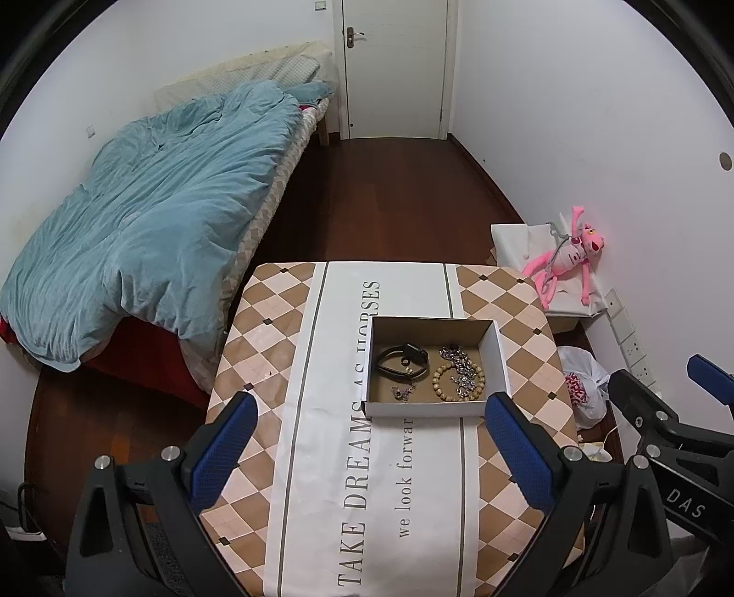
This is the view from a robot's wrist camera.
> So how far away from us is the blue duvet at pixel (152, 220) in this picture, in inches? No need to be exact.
The camera is 16 in from the blue duvet at pixel (152, 220).
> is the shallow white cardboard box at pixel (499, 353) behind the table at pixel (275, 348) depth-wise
No.
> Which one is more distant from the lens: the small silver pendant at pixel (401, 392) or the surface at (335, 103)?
The surface at (335, 103) sits farther back.
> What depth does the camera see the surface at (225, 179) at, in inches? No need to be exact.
Roughly 22 in from the viewpoint.
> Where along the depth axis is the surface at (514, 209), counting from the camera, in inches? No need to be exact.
The surface at (514, 209) sits about 52 in away.
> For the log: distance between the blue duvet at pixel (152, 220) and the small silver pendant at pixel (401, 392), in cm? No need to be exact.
Best guess: 54 cm.
